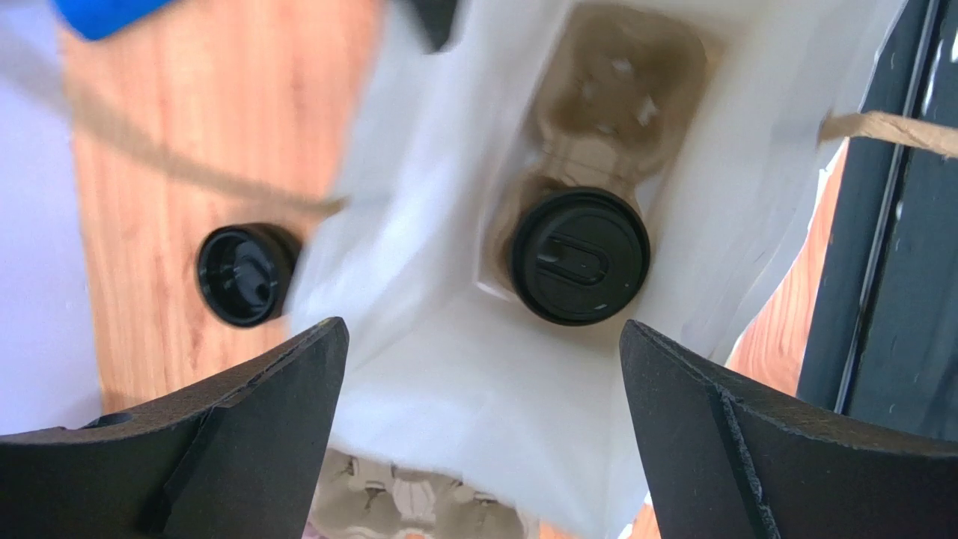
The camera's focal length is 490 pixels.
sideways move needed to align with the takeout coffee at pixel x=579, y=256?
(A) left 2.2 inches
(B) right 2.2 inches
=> B
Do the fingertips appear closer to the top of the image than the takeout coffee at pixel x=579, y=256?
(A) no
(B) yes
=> A
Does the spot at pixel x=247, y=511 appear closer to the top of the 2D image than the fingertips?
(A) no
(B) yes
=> A
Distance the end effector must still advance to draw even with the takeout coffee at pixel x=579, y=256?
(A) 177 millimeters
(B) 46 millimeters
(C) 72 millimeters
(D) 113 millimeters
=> D
